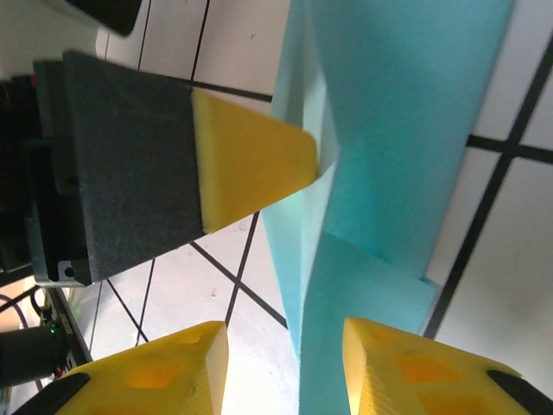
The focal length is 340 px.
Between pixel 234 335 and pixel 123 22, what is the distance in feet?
0.529

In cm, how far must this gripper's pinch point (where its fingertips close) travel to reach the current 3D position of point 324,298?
5.1

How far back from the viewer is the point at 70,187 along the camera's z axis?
8.9 cm

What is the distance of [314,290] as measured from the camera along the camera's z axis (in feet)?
0.466

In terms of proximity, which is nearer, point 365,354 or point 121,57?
point 365,354

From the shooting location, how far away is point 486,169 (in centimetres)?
10.6

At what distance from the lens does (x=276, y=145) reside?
0.092 metres

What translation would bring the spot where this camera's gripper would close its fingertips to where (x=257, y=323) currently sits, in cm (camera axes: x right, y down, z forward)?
(-1.2, 2.5, 8.7)

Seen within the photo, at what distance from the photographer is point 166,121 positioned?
3.15 inches

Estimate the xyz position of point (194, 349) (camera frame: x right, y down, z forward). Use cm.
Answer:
(-1.8, 3.0, 7.4)

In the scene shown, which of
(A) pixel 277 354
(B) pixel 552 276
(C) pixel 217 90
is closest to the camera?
(B) pixel 552 276

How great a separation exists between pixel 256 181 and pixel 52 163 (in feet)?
0.191

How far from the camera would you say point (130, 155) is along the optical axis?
3.17 inches

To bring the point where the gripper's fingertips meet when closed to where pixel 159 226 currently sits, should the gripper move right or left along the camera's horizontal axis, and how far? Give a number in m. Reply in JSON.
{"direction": "left", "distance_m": 0.031}

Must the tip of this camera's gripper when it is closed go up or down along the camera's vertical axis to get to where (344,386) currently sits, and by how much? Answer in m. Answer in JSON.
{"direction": "down", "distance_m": 0.037}

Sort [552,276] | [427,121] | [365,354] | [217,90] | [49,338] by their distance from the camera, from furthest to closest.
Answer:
[49,338] > [217,90] > [427,121] > [552,276] > [365,354]

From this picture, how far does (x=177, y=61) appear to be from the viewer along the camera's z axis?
0.252 meters

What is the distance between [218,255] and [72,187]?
0.124m

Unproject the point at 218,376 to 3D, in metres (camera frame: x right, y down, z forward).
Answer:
(-0.014, 0.040, 0.083)

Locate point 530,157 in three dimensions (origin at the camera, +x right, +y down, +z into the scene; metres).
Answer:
(0.074, -0.015, 0.098)

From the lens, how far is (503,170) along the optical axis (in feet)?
0.336

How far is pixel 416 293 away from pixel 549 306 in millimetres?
37

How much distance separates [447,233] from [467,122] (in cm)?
3.7

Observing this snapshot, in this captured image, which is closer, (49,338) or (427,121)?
(427,121)

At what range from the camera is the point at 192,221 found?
84mm

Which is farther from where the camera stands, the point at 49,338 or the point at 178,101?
the point at 49,338

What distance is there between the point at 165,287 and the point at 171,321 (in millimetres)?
25
